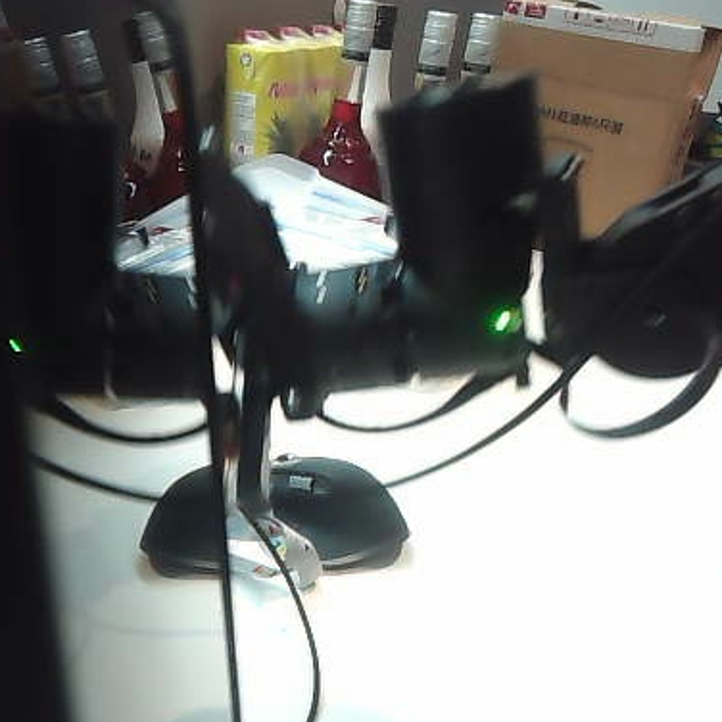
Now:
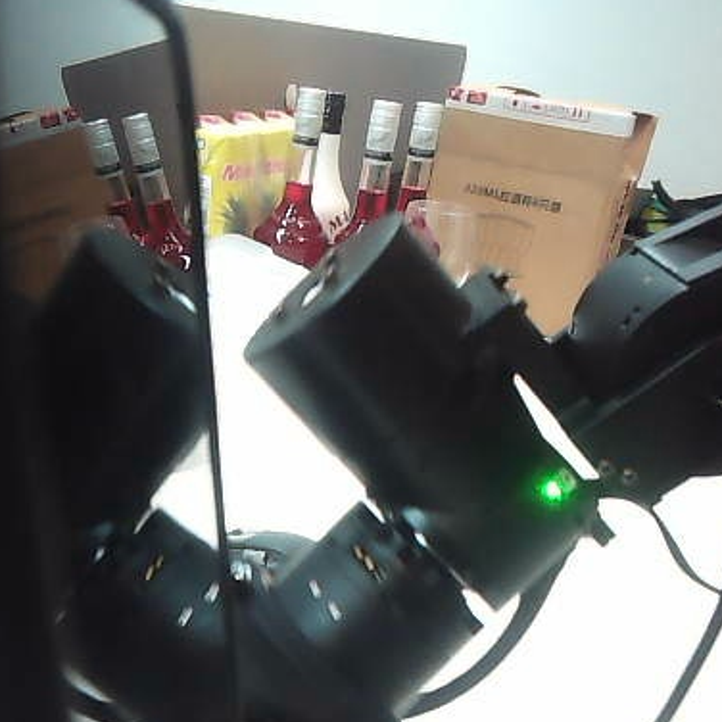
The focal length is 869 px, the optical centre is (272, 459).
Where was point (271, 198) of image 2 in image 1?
[318, 118]
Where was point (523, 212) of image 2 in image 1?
[583, 134]
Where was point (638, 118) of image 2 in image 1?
[708, 31]
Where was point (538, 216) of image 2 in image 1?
[599, 138]
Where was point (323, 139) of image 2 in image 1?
[373, 54]
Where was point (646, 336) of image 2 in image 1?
moved
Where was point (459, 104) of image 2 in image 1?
[518, 18]
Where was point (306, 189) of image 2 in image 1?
[355, 107]
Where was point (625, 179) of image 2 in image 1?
[691, 98]
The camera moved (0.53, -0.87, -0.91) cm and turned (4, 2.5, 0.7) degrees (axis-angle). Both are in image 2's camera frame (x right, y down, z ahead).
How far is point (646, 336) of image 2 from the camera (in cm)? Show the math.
Same point in image 1: it moved, so can't triangulate
Estimated depth ≈ 24.4 cm
